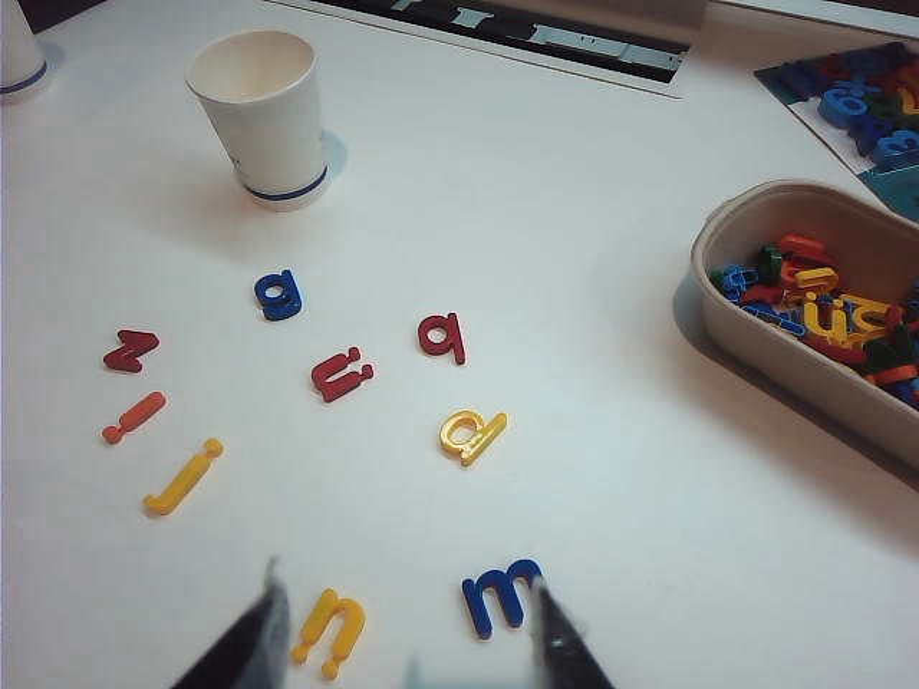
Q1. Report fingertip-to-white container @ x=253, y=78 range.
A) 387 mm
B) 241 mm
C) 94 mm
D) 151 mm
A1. A

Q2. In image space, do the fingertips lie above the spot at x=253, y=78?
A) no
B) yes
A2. A

